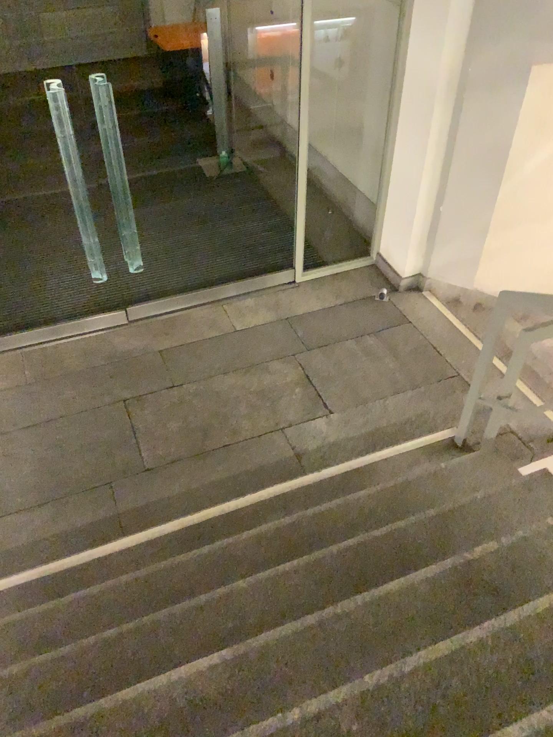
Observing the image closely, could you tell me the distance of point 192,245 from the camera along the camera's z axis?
4922 millimetres

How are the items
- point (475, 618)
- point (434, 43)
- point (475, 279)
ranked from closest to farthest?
point (475, 618), point (434, 43), point (475, 279)

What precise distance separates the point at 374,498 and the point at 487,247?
266 centimetres

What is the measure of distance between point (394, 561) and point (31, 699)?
129 cm

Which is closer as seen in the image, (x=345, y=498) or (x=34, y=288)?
(x=345, y=498)

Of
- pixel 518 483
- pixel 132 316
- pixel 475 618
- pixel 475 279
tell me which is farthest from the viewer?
pixel 475 279

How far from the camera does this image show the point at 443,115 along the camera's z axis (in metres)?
3.59

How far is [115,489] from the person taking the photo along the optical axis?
313 cm

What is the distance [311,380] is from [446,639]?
2.05 m

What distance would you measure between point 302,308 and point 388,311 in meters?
0.60

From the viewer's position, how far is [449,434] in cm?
321

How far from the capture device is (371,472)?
3.02 meters

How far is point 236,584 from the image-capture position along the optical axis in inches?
90.8

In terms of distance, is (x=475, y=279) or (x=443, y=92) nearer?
(x=443, y=92)

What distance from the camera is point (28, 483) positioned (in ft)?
10.4

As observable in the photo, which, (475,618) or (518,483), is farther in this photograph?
(518,483)

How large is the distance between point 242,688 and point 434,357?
2.56 metres

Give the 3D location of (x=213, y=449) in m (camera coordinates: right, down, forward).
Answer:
(-0.34, 0.48, 3.35)

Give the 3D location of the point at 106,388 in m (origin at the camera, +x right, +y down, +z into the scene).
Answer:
(-1.02, 0.17, 3.68)

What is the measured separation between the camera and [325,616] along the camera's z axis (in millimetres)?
2014

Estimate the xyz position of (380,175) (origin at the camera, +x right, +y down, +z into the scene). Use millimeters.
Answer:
(756, -1334, 4398)

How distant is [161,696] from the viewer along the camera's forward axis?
182 cm

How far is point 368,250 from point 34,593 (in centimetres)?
340
